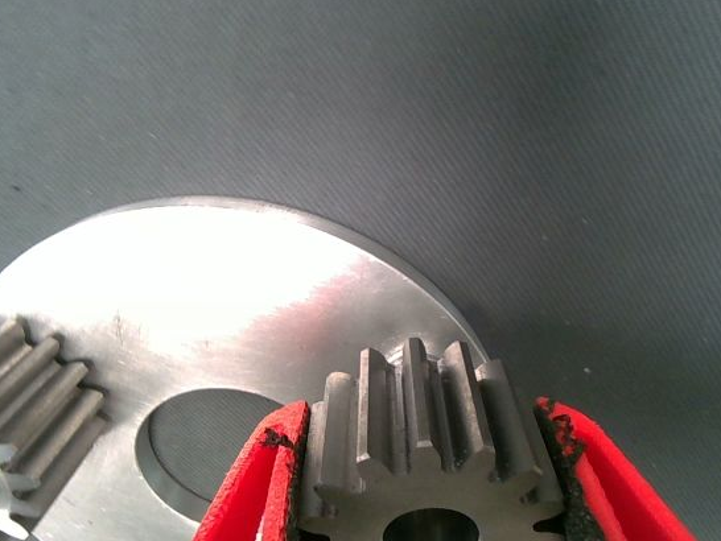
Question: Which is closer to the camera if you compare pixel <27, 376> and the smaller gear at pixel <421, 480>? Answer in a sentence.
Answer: The smaller gear at pixel <421, 480> is in front.

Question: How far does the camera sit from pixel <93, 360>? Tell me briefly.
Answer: Around 118 mm.

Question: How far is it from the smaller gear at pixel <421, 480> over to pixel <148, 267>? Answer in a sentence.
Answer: It comes to 71 mm.

